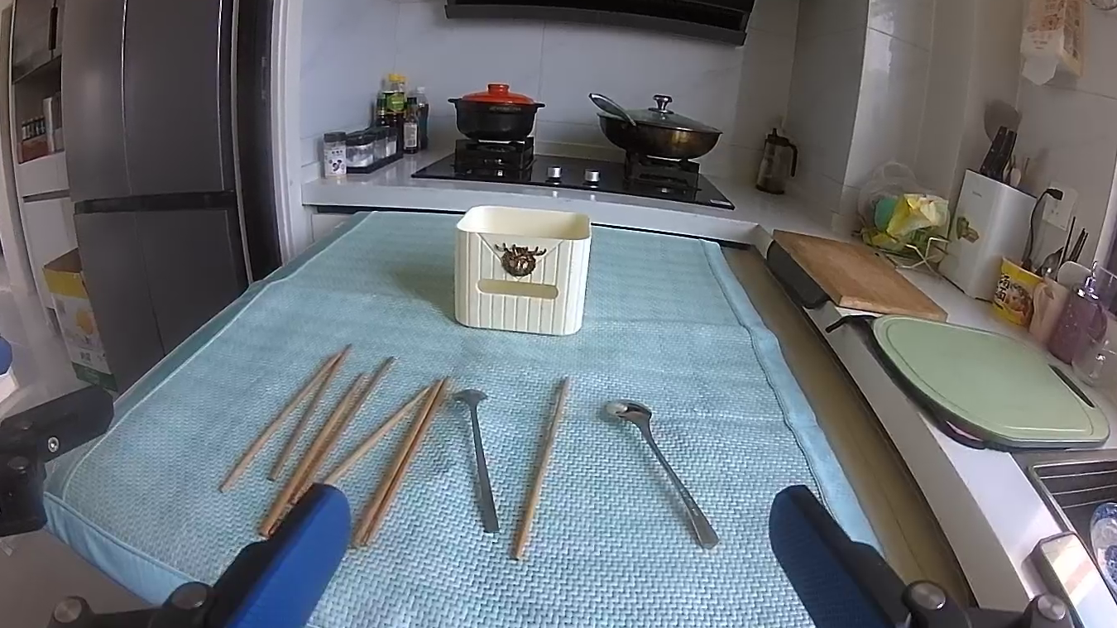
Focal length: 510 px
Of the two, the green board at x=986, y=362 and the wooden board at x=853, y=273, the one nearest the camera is the green board.
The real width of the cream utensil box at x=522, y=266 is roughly 16cm.
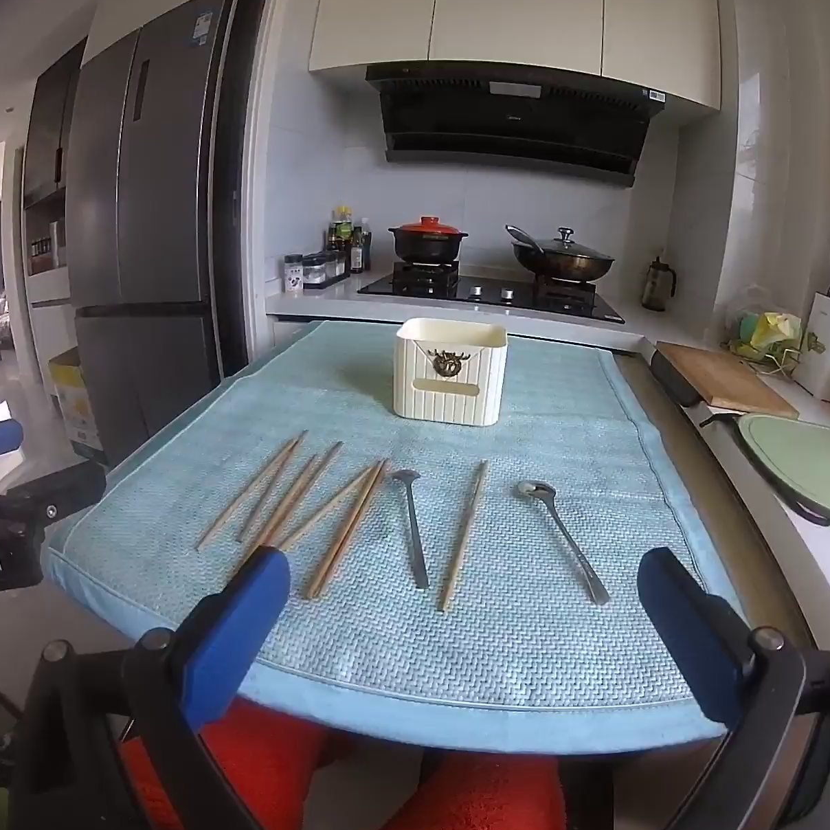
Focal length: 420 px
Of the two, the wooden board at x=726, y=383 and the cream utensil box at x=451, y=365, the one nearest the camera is the cream utensil box.
